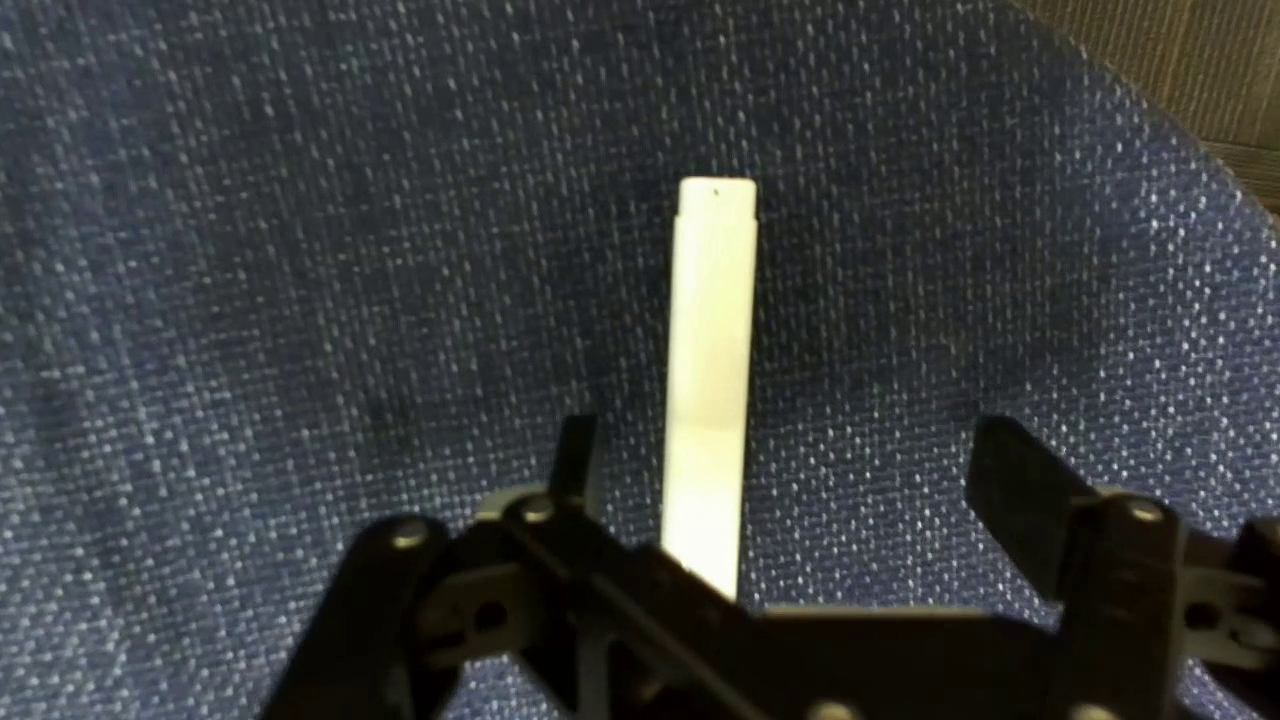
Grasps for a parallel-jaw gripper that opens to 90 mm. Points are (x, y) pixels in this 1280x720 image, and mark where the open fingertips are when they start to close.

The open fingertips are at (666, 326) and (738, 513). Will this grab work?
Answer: No

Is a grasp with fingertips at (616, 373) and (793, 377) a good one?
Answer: Yes

